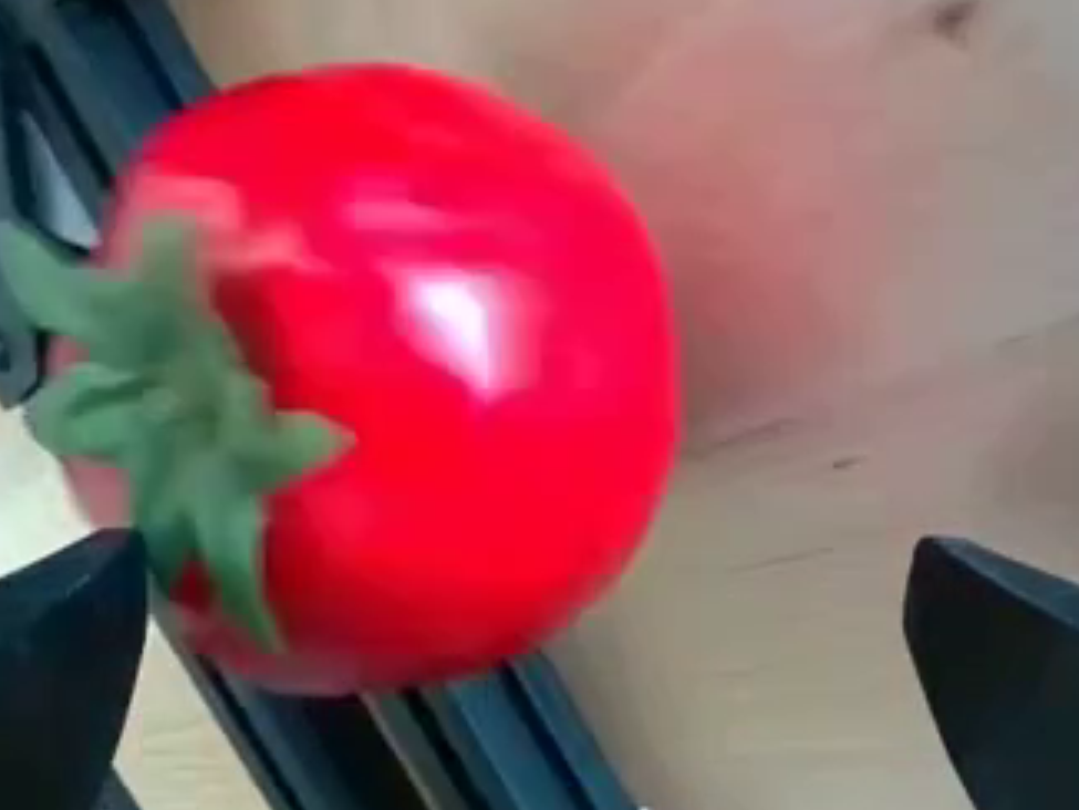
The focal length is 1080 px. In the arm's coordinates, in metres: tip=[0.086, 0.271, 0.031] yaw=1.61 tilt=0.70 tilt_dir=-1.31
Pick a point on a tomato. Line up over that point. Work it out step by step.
Tomato: pixel (383, 370)
Spot straight below the gripper: (517, 599)
Error right in the picture ≈ -0.008 m
Error up in the picture ≈ 0.027 m
Picture right, in the arm's axes = (cos(yaw), sin(yaw)) = (cos(1.61), sin(1.61)) = (-0.039, 0.999)
Picture up, in the arm's axes = (-sin(yaw), cos(yaw)) = (-0.999, -0.039)
Move = error right × picture right + error up × picture up = -0.008 × (-0.039, 0.999) + 0.027 × (-0.999, -0.039) = (-0.027, -0.009) m
Goal = tip + move = (0.086, 0.271) + (-0.027, -0.009) = (0.059, 0.262) m
Distance to move = √((-0.027)² + (-0.009)²) = 0.028 m
Lined up before the move (within 0.02 m)? 0.028 ≥ 0.02, so no
